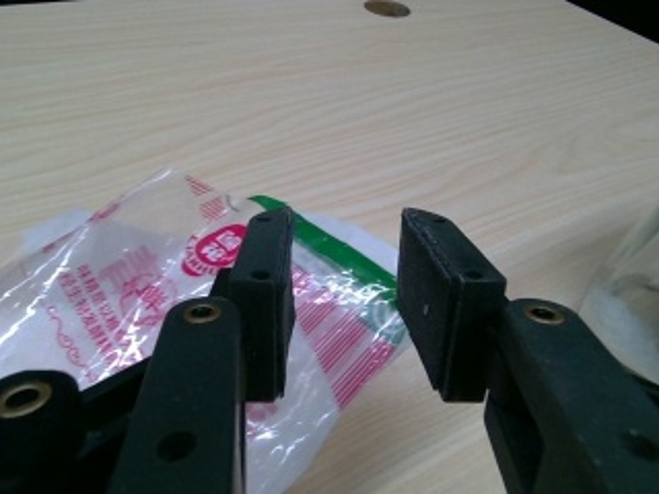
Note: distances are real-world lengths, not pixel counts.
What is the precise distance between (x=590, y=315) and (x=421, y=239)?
161mm

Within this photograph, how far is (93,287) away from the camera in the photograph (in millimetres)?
146

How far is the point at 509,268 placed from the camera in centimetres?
23.6

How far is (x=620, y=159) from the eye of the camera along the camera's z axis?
0.321 meters

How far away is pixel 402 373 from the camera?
0.187 m

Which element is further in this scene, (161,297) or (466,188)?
(466,188)

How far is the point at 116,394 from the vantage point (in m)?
0.066

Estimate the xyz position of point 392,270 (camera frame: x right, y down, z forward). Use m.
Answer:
(0.023, 0.009, 0.166)

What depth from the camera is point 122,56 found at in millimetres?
337

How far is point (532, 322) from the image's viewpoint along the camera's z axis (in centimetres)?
7.4

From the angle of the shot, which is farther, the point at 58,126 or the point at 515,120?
the point at 515,120

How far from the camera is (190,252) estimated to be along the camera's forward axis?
167 mm

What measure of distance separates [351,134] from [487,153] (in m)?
0.093

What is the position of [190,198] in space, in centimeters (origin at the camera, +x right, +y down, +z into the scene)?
(-5.4, -1.9, 17.3)

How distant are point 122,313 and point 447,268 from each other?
113mm

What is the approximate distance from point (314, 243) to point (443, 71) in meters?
0.276

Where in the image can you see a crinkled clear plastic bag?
(139,297)

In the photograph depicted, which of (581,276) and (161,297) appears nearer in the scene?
(161,297)
